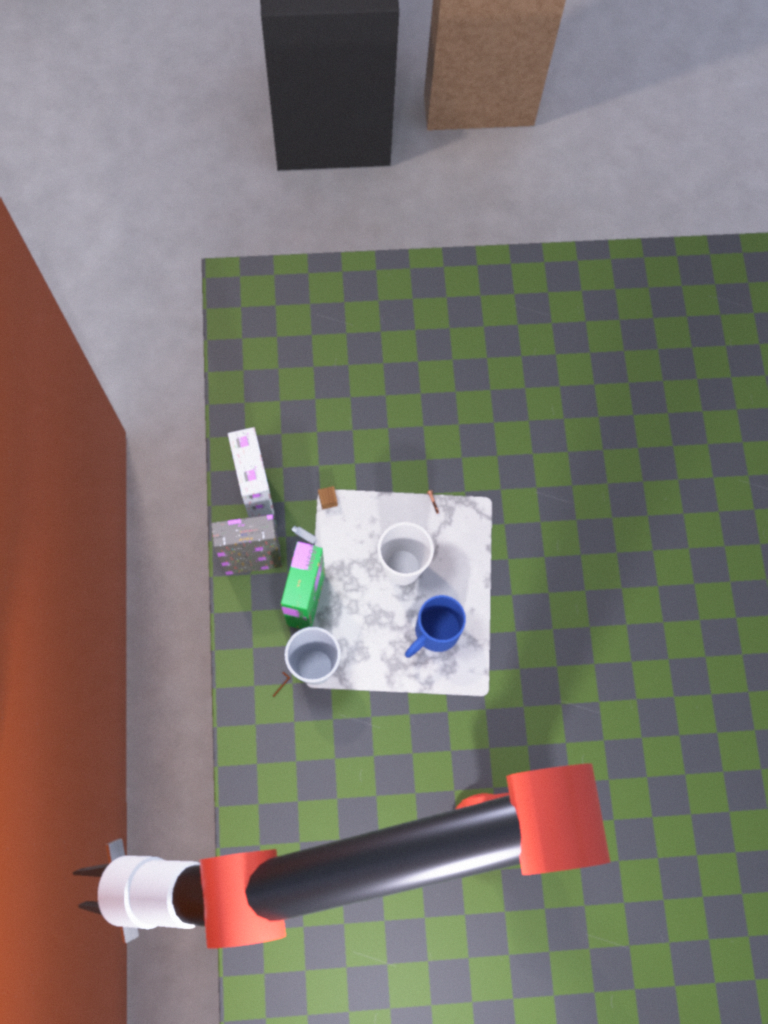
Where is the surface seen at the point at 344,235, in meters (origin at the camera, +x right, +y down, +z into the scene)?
(-0.099, -0.690, 2.773)

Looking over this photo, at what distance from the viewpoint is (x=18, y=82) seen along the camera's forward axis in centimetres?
287.6

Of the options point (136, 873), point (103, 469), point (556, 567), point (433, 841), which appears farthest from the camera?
point (103, 469)

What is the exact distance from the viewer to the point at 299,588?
1533 millimetres

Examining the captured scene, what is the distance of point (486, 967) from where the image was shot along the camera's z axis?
154.6 centimetres

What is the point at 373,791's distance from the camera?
1611 mm

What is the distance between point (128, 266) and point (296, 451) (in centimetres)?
119.8

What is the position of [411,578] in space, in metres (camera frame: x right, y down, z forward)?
(0.040, 0.098, 1.633)

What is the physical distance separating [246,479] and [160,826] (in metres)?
1.11

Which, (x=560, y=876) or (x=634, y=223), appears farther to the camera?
(x=634, y=223)

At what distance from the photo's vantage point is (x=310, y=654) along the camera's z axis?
1.66m

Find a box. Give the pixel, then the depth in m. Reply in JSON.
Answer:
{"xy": [251, 473], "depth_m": 1.546}

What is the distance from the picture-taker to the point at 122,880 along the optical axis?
3.847 feet

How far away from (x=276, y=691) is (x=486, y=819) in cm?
71.0

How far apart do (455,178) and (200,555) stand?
1.16 m

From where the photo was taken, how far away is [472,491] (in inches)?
68.89

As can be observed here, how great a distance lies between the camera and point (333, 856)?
41.23 inches

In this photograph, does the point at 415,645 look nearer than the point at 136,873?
No

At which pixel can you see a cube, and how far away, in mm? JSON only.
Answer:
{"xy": [327, 498], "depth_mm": 1711}
